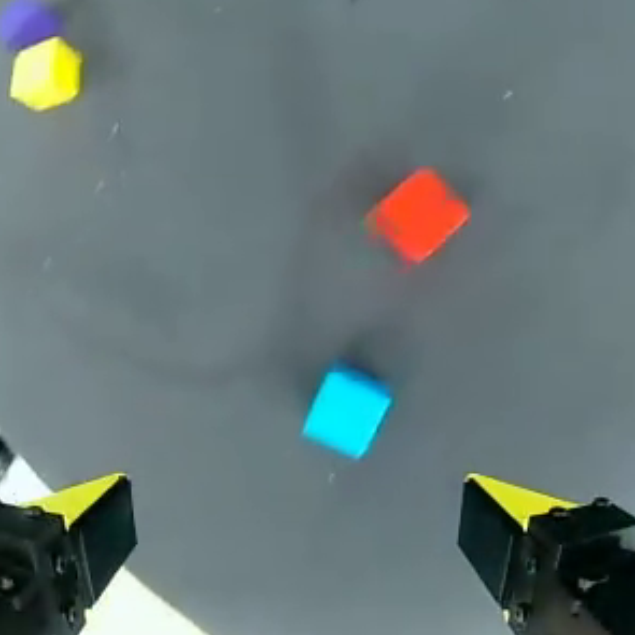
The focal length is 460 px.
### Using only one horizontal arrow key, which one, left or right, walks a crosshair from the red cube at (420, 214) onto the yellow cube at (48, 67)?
Left

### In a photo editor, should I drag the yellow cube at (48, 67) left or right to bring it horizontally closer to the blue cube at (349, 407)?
Right

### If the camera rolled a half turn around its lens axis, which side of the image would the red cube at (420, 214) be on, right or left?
Left

